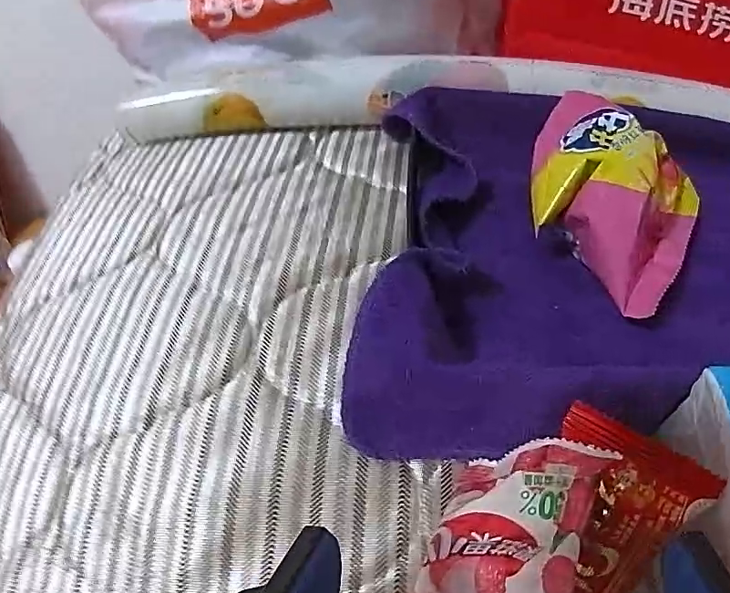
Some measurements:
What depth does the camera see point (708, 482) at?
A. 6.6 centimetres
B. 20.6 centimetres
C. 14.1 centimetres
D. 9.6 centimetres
C.
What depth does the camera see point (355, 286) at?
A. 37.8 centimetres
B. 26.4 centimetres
B.
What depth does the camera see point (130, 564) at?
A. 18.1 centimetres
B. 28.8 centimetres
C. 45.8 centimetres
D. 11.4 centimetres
A.
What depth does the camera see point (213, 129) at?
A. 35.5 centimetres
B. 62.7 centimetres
A.
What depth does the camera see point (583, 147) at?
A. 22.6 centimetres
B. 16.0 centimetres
A.
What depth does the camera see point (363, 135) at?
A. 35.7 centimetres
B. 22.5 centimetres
A.
